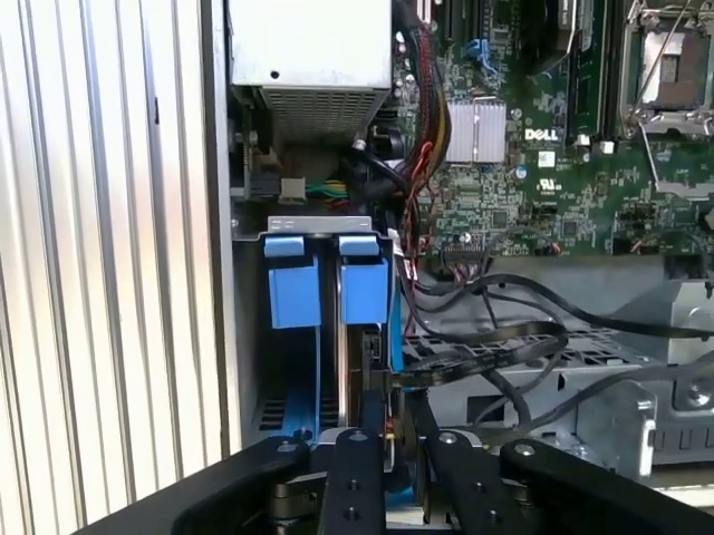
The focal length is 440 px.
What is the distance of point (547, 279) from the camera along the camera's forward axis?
365 millimetres

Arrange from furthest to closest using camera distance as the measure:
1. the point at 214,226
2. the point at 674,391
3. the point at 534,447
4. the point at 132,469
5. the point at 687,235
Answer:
the point at 687,235 > the point at 132,469 > the point at 674,391 > the point at 214,226 > the point at 534,447

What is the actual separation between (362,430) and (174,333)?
0.252 metres

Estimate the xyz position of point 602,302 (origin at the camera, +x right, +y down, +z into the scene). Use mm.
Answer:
(208, 25, 371)

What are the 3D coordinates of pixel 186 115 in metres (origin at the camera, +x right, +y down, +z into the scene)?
(-0.121, -0.113, 0.313)

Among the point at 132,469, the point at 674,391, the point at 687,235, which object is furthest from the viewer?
the point at 687,235

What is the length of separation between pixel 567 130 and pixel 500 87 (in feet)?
0.206

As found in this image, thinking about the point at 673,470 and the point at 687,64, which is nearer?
the point at 673,470

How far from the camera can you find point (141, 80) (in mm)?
306

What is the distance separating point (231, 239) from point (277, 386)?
0.501ft

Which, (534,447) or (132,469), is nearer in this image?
(534,447)

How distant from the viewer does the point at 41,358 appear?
1.032 ft

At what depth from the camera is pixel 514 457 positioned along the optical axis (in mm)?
93

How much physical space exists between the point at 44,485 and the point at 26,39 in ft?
1.036

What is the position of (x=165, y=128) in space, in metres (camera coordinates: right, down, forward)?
(-0.135, -0.103, 0.312)

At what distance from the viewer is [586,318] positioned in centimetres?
34.2

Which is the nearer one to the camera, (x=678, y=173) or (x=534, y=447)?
(x=534, y=447)

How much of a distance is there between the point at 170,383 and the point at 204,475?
0.269m

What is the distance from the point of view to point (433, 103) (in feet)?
0.820

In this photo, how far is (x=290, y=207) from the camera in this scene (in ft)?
0.790

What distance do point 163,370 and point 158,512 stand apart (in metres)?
0.278

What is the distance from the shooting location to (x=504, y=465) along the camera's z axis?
93mm

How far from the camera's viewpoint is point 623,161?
0.345 meters
